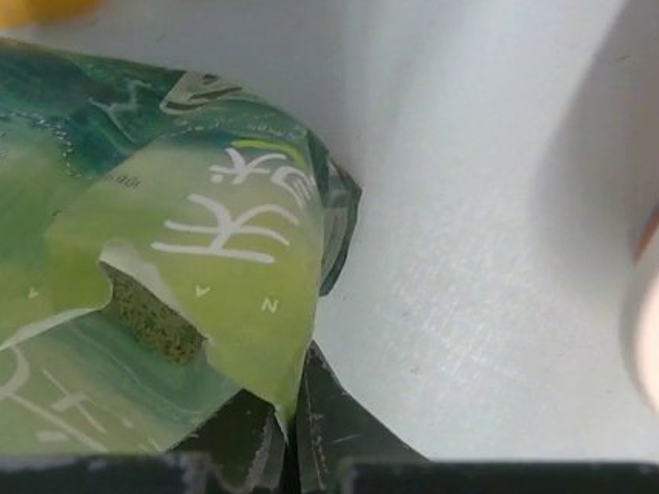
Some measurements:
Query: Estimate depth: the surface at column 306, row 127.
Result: Approximately 31.9 centimetres
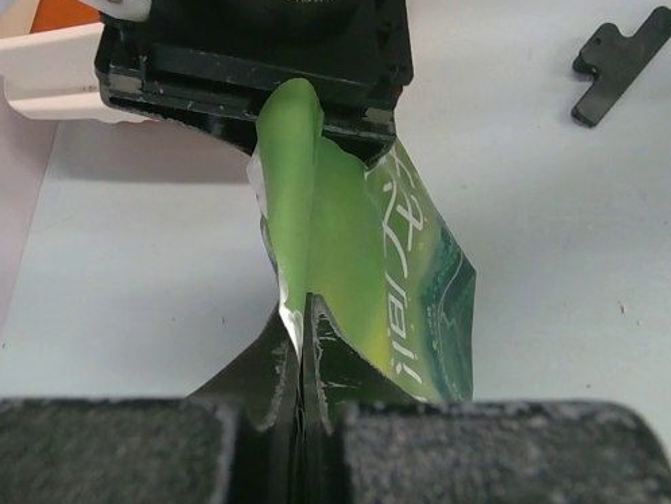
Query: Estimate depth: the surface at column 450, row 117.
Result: Approximately 44.3 centimetres
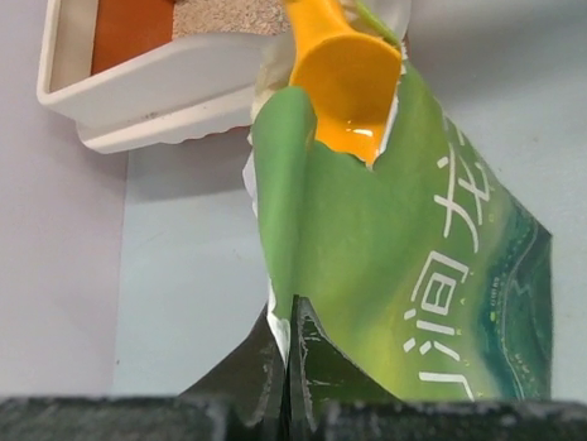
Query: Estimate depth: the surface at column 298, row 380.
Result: Approximately 8.1 centimetres
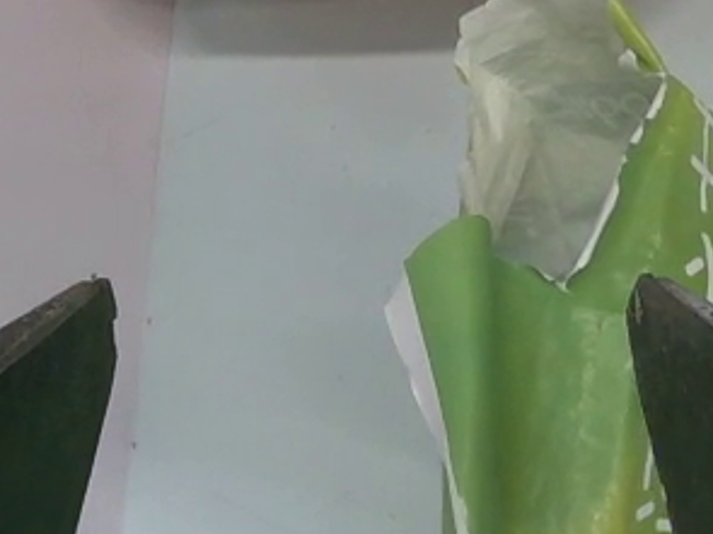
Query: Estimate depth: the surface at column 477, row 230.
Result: Approximately 20.6 centimetres
